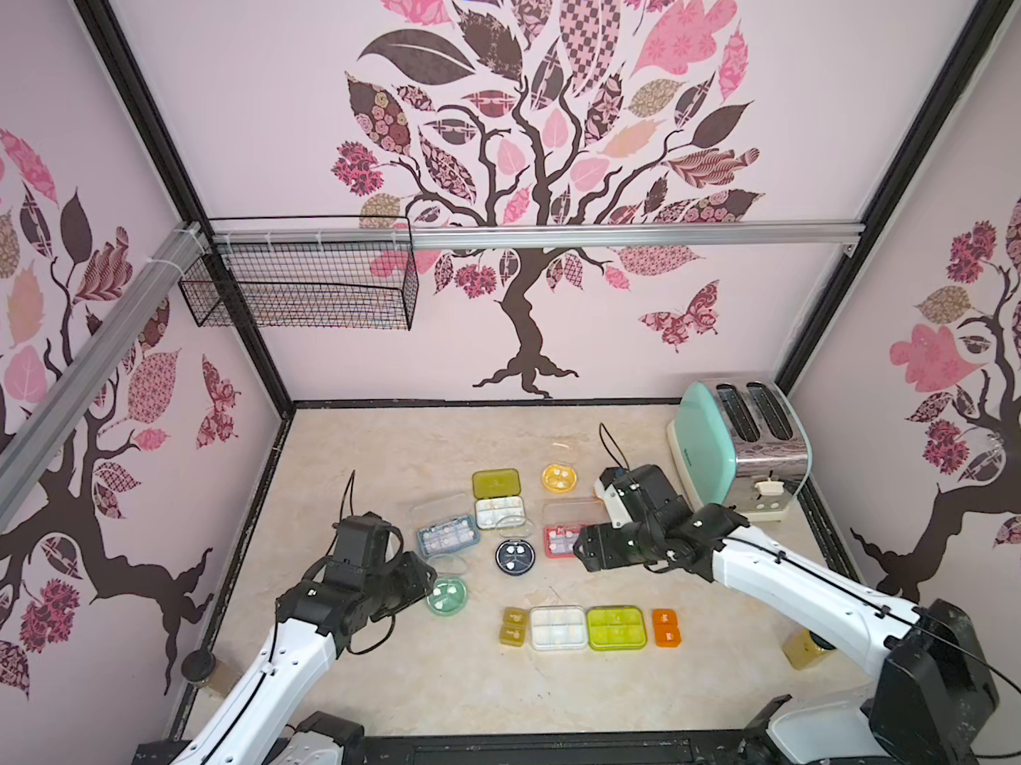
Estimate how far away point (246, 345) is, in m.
1.090
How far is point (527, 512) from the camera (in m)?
1.040
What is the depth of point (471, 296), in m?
1.073
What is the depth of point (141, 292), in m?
0.761
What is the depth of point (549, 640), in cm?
86.9
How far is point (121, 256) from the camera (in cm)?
75.1
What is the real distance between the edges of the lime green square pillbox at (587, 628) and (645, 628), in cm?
10.0
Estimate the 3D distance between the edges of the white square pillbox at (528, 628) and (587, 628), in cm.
9.9
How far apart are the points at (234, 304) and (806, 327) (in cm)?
119.3
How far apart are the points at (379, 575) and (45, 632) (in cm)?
40.0
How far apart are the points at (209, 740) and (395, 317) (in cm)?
65.3
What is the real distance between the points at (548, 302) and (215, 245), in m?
0.633
